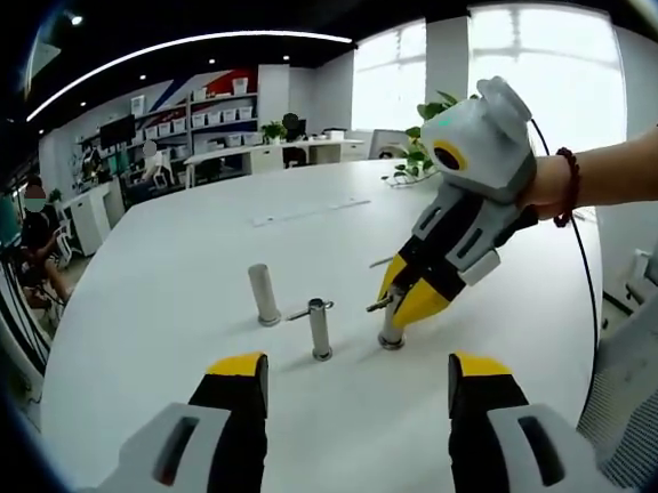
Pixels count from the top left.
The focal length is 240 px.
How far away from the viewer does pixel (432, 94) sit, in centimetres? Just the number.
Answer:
238.5
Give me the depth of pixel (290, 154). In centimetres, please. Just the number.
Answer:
380.2
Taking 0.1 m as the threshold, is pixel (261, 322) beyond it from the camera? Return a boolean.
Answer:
True
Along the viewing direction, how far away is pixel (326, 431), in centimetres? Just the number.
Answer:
14.1
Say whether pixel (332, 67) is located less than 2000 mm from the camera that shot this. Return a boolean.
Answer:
False
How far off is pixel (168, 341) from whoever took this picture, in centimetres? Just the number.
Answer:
21.3
